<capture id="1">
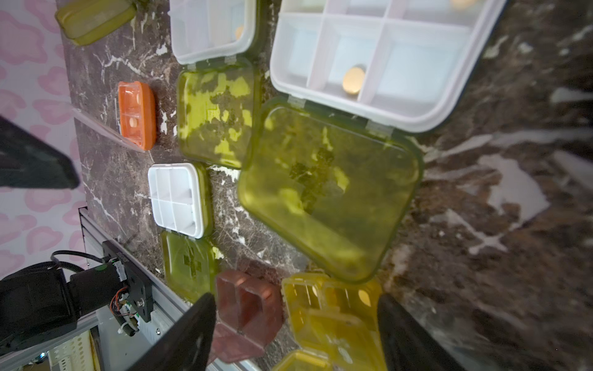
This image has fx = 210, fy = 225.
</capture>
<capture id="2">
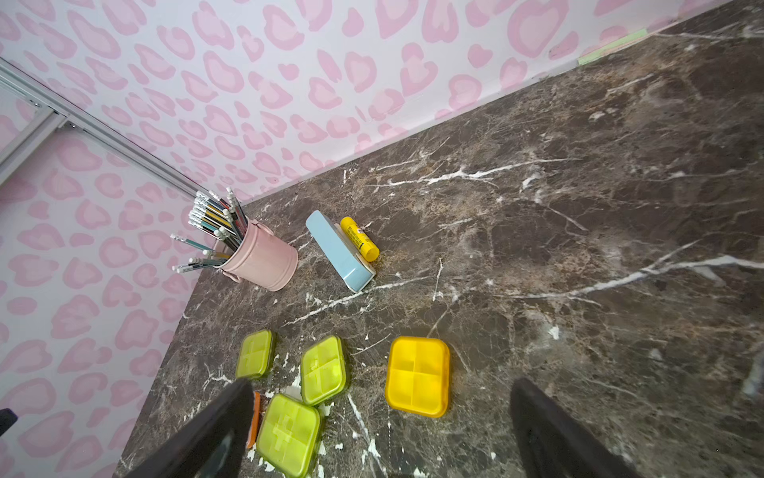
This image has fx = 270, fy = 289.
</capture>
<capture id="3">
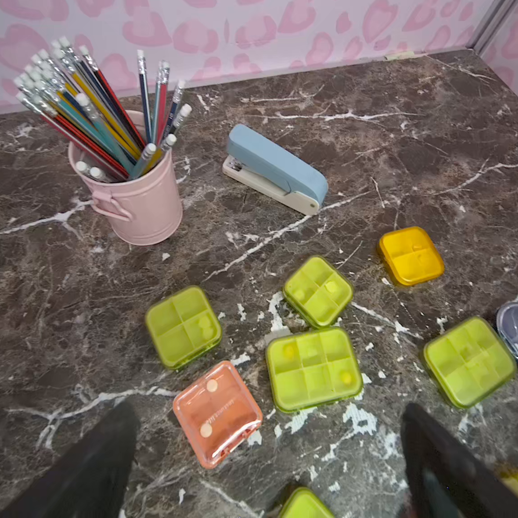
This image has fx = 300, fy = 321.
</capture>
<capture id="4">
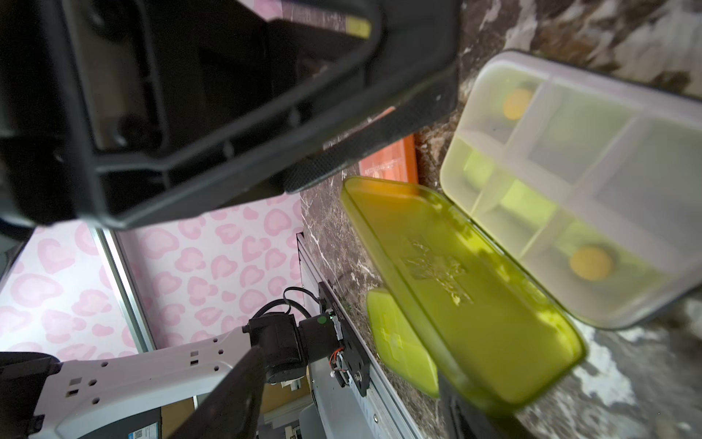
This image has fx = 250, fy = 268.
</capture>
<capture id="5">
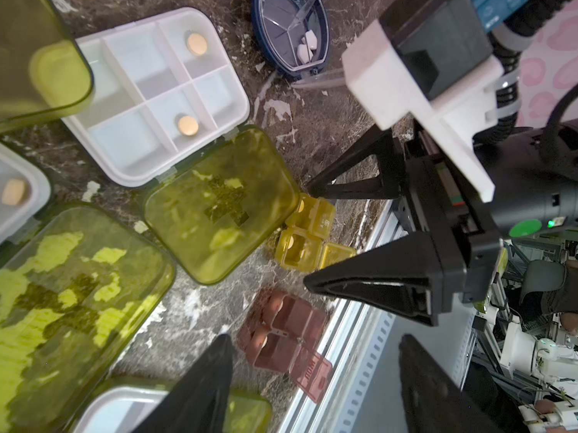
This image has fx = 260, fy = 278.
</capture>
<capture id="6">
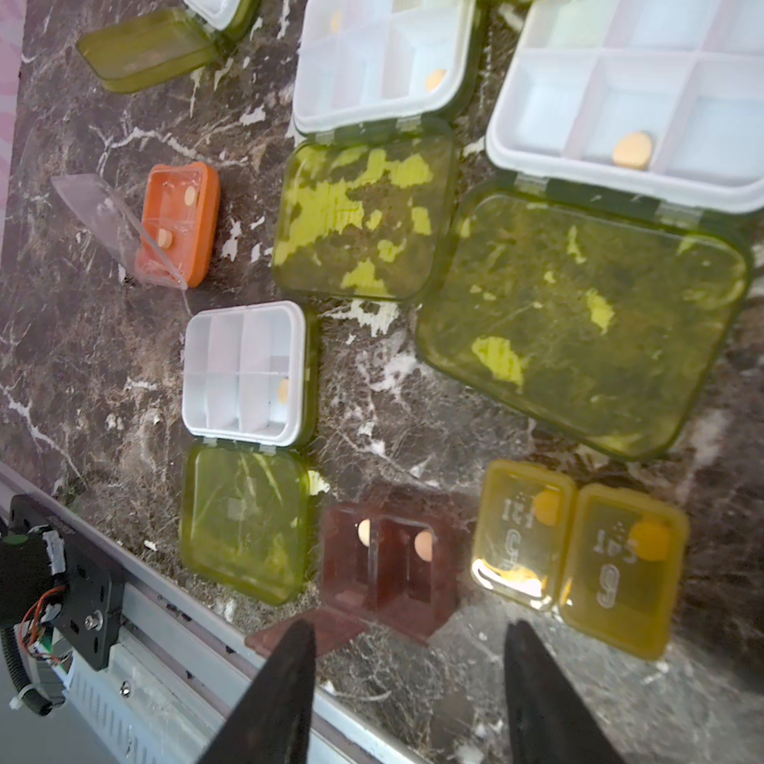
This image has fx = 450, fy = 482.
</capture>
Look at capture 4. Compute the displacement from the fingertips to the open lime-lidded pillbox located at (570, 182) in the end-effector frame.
right 76 millimeters, then up 61 millimeters, then forward 20 millimeters
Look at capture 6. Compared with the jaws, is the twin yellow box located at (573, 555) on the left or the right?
right
